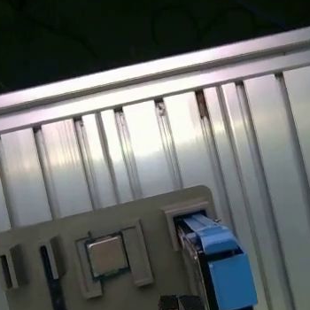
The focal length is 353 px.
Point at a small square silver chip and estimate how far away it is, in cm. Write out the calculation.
Pixel: (107, 254)
Endpoints: (102, 238), (112, 273)
Size in pixels = √((112 − 102)² + (273 − 238)²) = 36 px
Physical size ≈ 3.4 cm
Depth = focal length × physical size ÷ size in pixels = 353 × 3.4 ÷ 36 = 33.3 cm
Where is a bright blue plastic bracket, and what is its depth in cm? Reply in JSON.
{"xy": [222, 265], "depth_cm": 17.6}
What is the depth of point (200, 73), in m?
0.344
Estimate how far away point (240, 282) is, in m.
0.176
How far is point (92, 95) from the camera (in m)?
0.345
